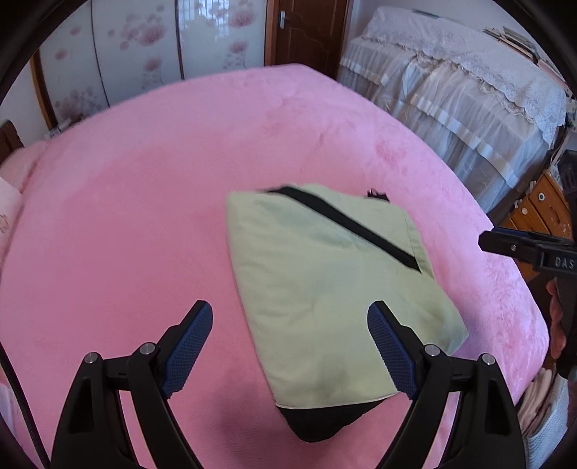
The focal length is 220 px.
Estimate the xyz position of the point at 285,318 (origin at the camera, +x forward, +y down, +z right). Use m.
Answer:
(0.249, 0.086, -0.002)

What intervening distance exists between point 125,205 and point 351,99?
84.1cm

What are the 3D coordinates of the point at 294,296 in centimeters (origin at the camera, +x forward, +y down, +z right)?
(25.8, 6.1, 0.8)

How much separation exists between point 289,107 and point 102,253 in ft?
2.187

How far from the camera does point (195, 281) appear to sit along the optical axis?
0.295 meters

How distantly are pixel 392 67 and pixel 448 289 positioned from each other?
1.370 metres

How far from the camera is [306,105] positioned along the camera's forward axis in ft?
2.128

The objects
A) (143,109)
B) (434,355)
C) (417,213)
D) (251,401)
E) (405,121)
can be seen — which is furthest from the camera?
(405,121)

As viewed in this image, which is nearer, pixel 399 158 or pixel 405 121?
pixel 399 158

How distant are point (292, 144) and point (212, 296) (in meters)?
0.388

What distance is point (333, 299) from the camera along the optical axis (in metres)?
0.264

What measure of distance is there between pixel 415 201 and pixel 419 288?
21.2 centimetres

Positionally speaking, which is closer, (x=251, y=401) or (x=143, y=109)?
(x=251, y=401)

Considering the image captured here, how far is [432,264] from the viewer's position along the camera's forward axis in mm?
326

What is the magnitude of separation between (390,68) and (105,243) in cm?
159.4

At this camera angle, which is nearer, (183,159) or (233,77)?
(183,159)

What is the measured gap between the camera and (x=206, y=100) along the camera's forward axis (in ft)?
2.234

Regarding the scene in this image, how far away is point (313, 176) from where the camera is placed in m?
0.426

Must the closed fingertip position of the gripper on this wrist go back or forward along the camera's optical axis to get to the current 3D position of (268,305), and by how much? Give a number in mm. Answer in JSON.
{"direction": "forward", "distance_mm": 125}

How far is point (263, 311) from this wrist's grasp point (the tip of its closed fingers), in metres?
0.134

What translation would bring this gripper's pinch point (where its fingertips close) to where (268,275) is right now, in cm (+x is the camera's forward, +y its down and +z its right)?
(13.7, 0.3, -2.2)

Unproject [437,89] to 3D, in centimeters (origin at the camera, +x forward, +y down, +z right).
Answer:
(72.6, -79.6, 77.0)

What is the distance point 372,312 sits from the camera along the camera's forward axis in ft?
0.348

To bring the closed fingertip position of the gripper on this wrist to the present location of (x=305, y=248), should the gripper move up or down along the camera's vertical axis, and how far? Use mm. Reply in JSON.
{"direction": "up", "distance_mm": 29}

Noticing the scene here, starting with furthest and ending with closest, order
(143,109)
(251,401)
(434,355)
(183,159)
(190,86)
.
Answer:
(190,86) → (143,109) → (183,159) → (251,401) → (434,355)

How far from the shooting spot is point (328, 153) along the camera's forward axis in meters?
0.476

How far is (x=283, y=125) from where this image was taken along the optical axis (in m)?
0.549
